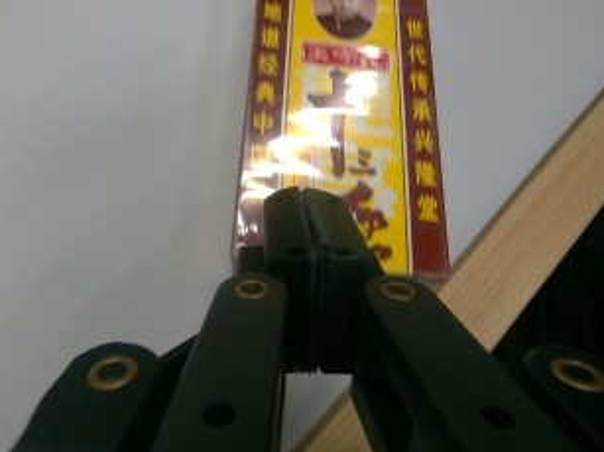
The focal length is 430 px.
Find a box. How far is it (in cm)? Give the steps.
Position in the image: (343, 138)
Endpoints: (247, 122), (437, 140)
Apparent size = sqrt((437 - 247)**2 + (140 - 122)**2) = 191 px
True size ~ 5.6 cm
Depth = focal length * true size / apparent size = 430 * 5.6 / 191 = 12.6 cm
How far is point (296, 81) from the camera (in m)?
0.13
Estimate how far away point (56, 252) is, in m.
0.13
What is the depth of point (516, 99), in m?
0.17
